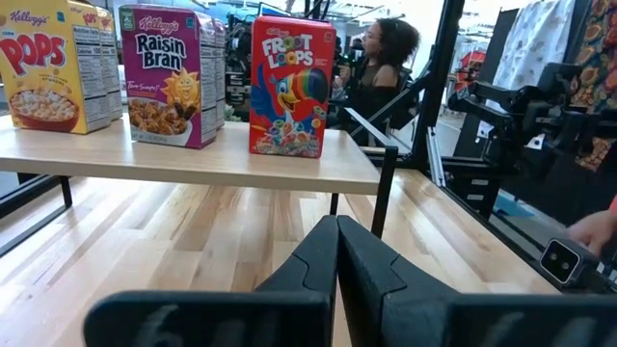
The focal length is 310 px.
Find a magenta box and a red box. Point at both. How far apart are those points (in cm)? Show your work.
Magenta box: at (170, 78), depth ≈ 27.4 cm
Red box: at (288, 87), depth ≈ 28.8 cm
Difference across the image ≈ 10.4 cm
Depth difference = 28.8 − 27.4 = 1.4 cm
Total distance = √(difference across the image² + depth difference²) = √(10.4² + 1.4²) = 10.5 cm
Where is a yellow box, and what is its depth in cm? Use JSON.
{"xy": [48, 66], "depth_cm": 29.1}
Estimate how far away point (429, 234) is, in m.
0.499
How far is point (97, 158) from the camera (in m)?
0.258
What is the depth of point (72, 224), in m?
0.427
